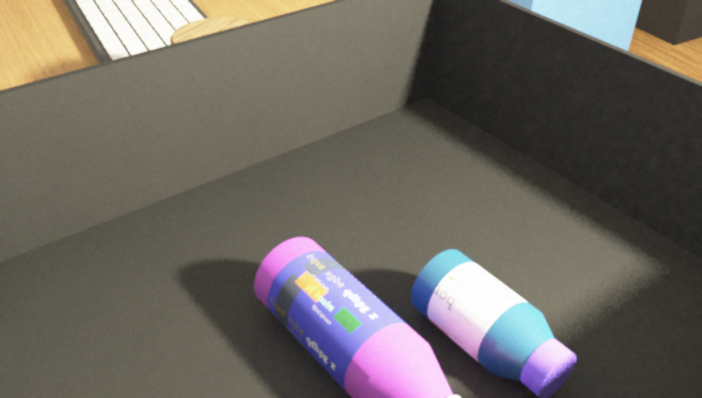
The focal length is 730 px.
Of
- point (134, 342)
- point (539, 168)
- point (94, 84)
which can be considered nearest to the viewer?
point (134, 342)

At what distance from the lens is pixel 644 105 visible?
50.3 centimetres

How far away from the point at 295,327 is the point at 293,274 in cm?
3.0

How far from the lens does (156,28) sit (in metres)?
0.762

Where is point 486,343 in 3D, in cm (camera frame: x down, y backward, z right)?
(7.9, -40.1, 7.4)

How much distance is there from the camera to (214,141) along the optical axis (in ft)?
1.811

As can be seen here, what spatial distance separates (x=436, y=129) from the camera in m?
0.639

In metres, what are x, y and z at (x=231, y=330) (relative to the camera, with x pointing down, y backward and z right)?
(0.080, -0.444, -0.073)

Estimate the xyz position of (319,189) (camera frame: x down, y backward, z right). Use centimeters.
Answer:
(-0.7, -56.4, -2.4)

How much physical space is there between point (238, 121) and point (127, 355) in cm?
20.4

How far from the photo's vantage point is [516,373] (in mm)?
397

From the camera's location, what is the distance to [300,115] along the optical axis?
59.4 cm

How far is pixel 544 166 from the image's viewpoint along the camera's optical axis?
597 mm

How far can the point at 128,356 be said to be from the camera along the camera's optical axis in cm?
42.6

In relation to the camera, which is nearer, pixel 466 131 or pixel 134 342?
pixel 134 342

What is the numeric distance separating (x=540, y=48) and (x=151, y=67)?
288 mm

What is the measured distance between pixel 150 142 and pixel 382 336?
237 millimetres

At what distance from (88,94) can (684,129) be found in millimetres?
392

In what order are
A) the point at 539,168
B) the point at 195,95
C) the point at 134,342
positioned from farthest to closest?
the point at 539,168 → the point at 195,95 → the point at 134,342

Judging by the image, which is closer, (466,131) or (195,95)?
(195,95)

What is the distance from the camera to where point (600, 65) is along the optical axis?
520 mm

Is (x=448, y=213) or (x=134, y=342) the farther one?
(x=448, y=213)

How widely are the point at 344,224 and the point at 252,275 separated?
83 millimetres
